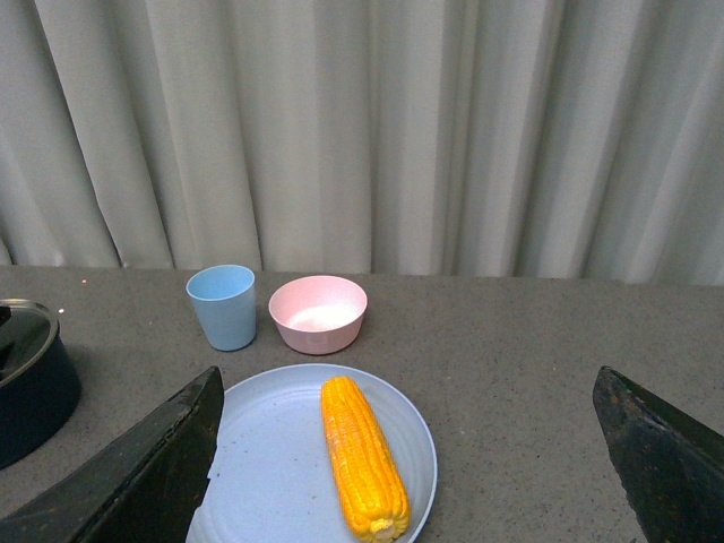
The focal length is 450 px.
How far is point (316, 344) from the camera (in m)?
0.52
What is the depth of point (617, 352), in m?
0.53
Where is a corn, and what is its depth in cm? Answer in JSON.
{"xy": [370, 489], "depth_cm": 33.0}
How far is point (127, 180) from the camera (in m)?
0.62
